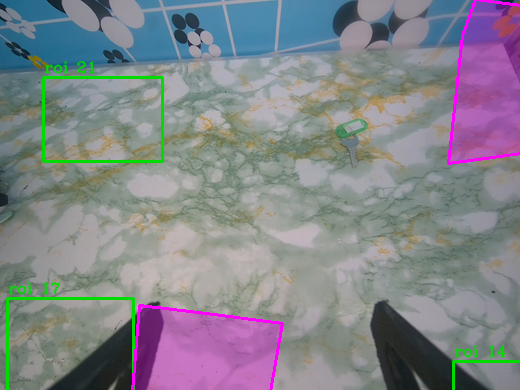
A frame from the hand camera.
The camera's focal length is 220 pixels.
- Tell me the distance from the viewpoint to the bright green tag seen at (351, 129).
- 32.0 cm
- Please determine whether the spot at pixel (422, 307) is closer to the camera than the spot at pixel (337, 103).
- yes
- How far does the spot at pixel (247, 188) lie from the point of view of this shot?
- 31.8 cm
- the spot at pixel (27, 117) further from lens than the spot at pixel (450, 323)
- yes
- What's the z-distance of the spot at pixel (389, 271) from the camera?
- 25.7 cm
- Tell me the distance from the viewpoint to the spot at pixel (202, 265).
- 29.1 cm
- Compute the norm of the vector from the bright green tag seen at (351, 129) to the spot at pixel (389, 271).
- 18.7 cm
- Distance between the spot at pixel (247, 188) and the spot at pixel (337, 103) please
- 19.4 cm
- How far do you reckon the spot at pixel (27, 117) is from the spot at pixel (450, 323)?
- 73.9 cm
